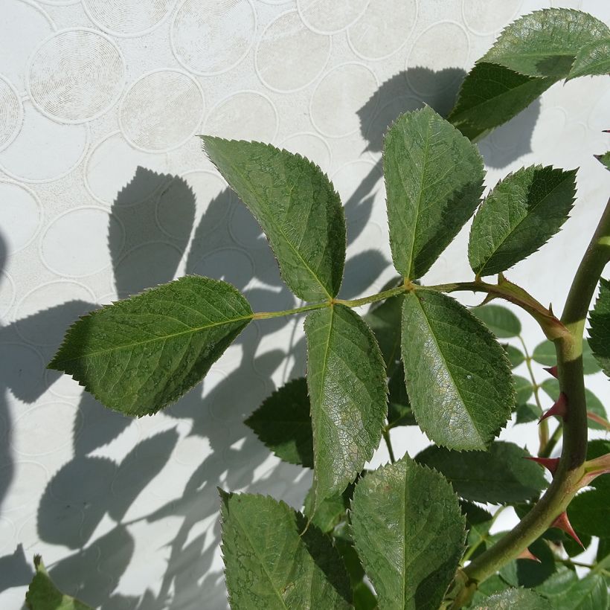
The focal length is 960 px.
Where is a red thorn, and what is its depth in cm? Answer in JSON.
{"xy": [566, 527], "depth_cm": 23.8}
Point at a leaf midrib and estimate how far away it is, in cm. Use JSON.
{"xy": [155, 339], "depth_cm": 21.7}
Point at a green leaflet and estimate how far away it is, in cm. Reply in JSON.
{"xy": [152, 344], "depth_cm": 21.7}
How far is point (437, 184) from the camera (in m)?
0.229
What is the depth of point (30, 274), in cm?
23.5
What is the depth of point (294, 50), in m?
0.237
